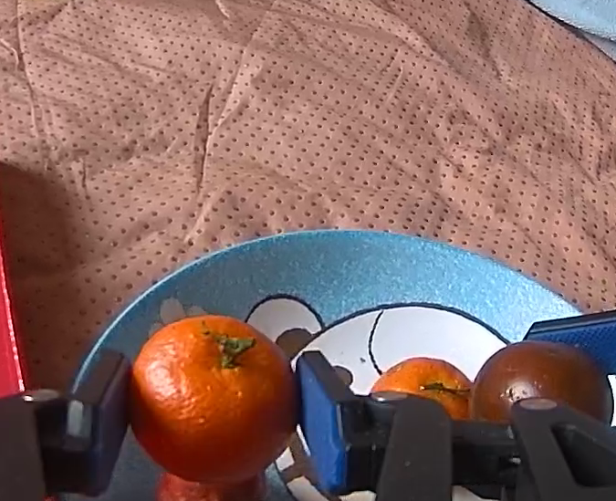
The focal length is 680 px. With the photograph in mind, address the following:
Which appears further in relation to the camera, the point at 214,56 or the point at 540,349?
the point at 214,56

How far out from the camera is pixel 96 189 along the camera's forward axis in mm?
291

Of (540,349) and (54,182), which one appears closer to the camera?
(540,349)

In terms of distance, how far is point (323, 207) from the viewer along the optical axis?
299 millimetres

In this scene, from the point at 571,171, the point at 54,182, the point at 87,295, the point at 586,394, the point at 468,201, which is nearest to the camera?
the point at 586,394

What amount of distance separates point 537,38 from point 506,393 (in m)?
0.402

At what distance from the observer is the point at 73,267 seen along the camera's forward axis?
0.837ft

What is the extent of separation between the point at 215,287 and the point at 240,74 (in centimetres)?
16.5

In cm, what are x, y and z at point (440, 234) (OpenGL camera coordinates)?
(6.0, 0.7, -30.3)

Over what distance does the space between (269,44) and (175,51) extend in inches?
2.18

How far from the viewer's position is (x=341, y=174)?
0.325 metres

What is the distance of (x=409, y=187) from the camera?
1.068 ft

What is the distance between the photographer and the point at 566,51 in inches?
18.94

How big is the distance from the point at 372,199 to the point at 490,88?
0.160m

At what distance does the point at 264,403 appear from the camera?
0.140m

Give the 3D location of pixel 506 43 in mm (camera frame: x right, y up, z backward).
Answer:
(152, 151, -476)

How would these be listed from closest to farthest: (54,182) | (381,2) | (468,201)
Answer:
(54,182) < (468,201) < (381,2)

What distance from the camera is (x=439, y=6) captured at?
477 mm

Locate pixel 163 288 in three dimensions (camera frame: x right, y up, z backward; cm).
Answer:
(-4.9, -1.3, -22.8)

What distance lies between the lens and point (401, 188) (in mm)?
323

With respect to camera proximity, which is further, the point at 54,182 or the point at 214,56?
the point at 214,56

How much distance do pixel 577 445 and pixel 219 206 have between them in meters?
0.212

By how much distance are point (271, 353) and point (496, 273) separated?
14.2 cm
